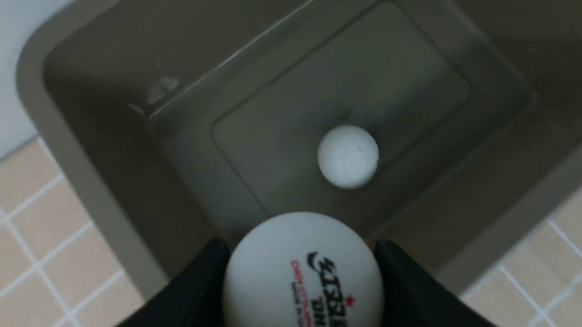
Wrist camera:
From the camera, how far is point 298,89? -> 0.301 metres.
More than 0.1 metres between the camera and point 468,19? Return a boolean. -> True
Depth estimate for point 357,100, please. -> 0.299 metres.
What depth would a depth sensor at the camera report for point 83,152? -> 0.195 metres.
